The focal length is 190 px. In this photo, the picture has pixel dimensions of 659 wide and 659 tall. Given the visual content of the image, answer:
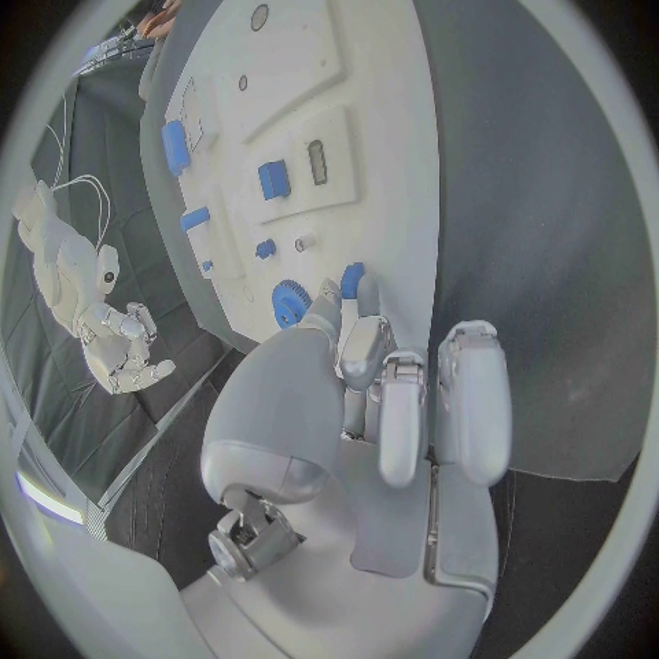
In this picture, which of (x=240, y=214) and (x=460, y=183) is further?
(x=240, y=214)

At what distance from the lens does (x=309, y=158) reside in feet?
0.354

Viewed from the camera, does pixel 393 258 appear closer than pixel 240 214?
Yes

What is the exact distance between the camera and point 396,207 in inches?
4.11

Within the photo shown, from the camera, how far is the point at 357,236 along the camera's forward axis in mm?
128

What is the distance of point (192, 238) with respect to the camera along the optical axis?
9.83 inches

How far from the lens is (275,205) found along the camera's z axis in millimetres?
145

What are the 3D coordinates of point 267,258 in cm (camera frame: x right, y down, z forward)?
(-7.3, -6.3, 19.3)

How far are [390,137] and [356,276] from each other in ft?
0.253

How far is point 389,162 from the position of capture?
0.303ft

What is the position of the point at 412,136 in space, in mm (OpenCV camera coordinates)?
(44, -87, 78)

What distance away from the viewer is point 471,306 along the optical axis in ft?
0.365

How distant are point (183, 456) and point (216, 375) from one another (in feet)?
1.253

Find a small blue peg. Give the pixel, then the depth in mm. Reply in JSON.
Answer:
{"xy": [352, 282], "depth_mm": 130}

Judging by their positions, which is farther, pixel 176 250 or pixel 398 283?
pixel 176 250

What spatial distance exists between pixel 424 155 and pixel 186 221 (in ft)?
0.820

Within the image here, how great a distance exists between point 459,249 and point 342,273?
90mm

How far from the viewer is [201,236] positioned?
0.762 feet
